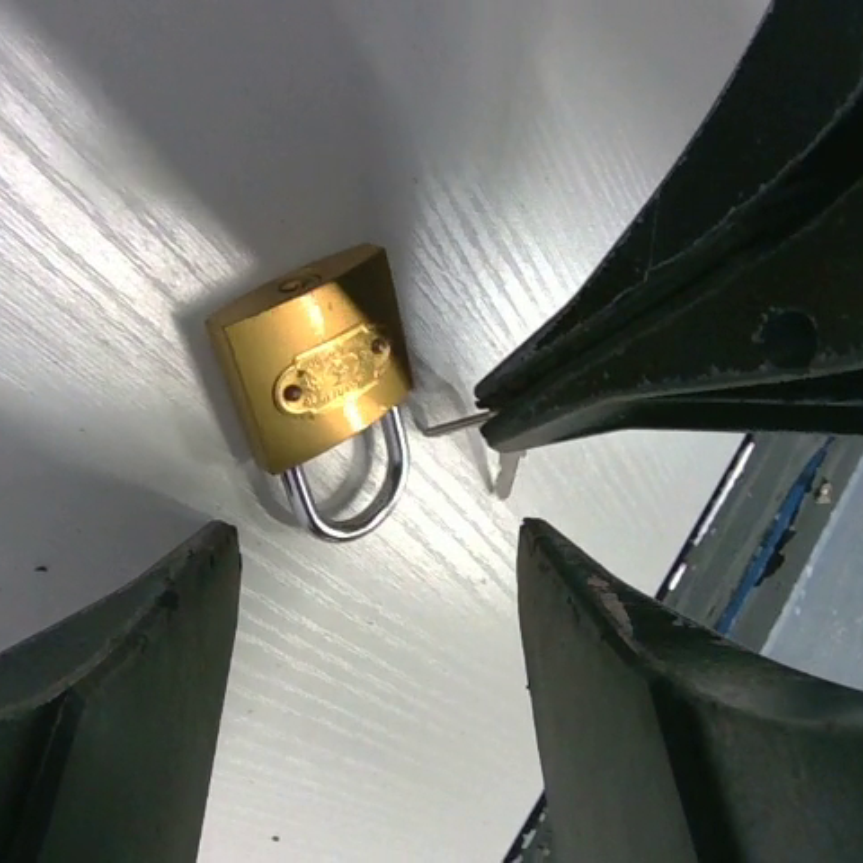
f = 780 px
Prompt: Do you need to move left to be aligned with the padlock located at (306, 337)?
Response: yes

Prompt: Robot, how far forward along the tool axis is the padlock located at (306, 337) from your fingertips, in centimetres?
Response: 2.0 centimetres

